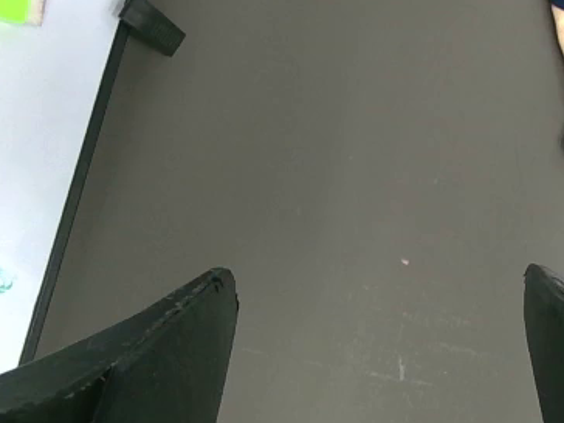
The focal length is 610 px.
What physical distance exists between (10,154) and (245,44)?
0.403ft

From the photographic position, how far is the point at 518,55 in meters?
0.35

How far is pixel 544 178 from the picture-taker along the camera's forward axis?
35.3 centimetres

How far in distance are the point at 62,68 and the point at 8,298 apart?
3.78 inches

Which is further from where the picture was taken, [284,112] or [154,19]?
[284,112]

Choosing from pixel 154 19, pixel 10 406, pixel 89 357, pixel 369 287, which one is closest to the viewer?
pixel 10 406

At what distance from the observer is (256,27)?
31.4cm

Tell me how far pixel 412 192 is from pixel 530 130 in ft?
0.29

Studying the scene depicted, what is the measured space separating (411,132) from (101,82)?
161 mm

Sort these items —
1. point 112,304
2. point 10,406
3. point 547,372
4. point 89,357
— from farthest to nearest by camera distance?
point 112,304 > point 547,372 > point 89,357 > point 10,406

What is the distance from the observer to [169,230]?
1.013 feet

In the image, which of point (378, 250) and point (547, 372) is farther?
point (378, 250)

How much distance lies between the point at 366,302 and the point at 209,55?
154 mm

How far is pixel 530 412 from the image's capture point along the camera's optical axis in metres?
0.36

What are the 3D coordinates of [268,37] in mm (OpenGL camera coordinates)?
(-6, 90, -315)

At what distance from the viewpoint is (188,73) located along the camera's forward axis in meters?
0.31

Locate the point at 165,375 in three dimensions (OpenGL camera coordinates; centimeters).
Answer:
(-1.9, -2.8, -10.6)

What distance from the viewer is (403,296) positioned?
336 millimetres

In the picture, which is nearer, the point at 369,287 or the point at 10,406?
the point at 10,406

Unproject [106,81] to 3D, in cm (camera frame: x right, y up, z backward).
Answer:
(-7.5, 5.7, -27.5)

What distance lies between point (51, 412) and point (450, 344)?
11.89 inches

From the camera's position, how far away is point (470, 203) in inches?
13.50

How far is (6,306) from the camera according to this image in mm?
265
